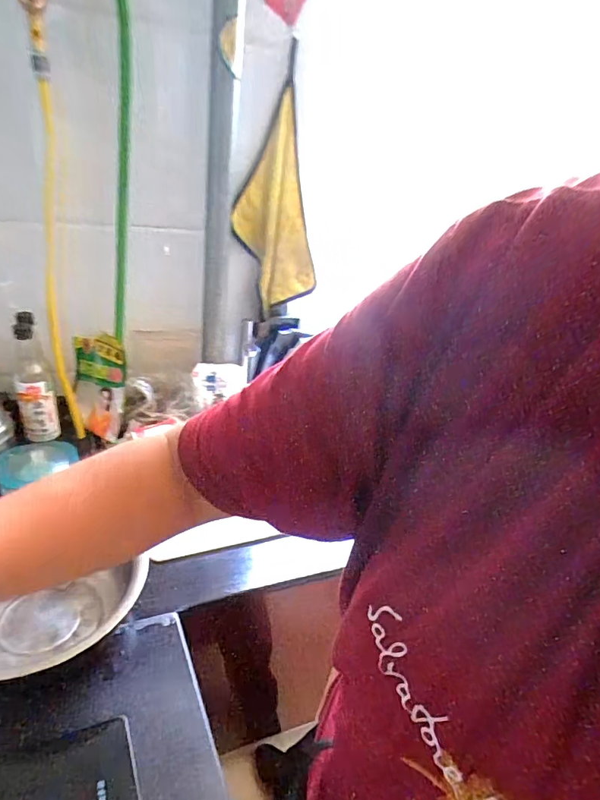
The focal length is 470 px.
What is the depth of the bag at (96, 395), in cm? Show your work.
Edges: (102, 333), (104, 442)
Actual size ≈ 22.5 cm
Size in pixels = √((104 − 102)² + (442 − 333)²) = 109 px
Distance = focal length × actual size ÷ size in pixels = 470 × 22.5 ÷ 109 = 97.0 cm
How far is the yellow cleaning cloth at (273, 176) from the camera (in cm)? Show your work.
Edges: (293, 37), (314, 289)
Actual size ≈ 49.1 cm
Size in pixels = √((314 − 293)² + (289 − 37)²) = 253 px
Distance = focal length × actual size ÷ size in pixels = 470 × 49.1 ÷ 253 = 91.2 cm
